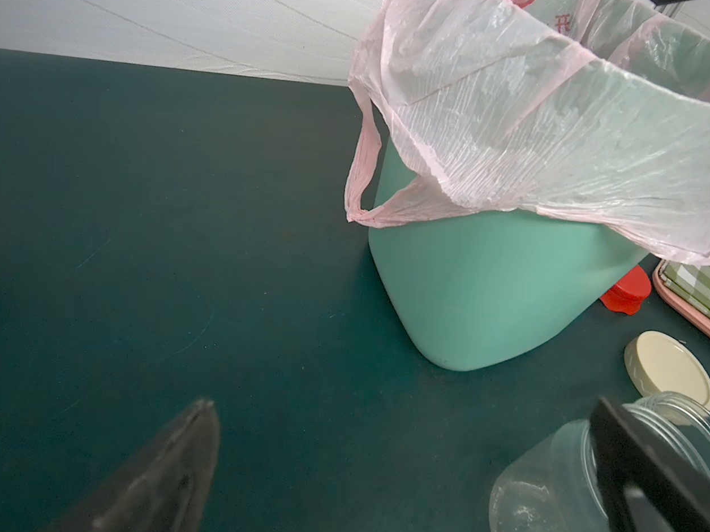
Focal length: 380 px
- Estimate the left/right move needed to align the gripper with the pink bag located at (512, 130). I need it in cm.
- Right 5.2 centimeters
- In the camera on the hand, the pink bag located at (512, 130) is how much up or down from the gripper center line in cm?
- Up 3.8 centimeters
- Along the approach direction, how far must the gripper still advance to reach the pink bag located at (512, 130) in cm?
- 11.6 centimeters
